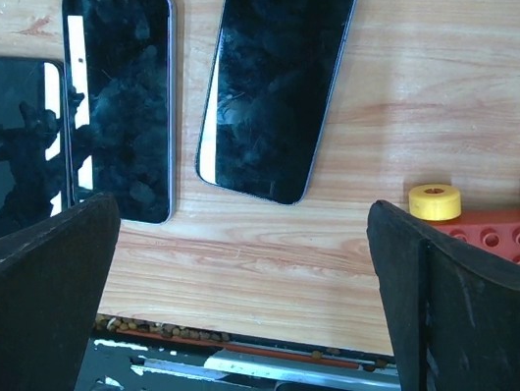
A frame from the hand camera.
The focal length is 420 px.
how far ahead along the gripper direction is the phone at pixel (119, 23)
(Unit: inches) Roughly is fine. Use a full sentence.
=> Along the tool axis, the phone at pixel (119, 23) sits beyond the tool tip by 5 in.
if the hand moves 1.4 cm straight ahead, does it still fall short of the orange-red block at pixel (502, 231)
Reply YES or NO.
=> YES
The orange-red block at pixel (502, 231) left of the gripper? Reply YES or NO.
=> NO
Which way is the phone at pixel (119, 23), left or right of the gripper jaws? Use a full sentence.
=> The phone at pixel (119, 23) is positioned to the gripper's left.
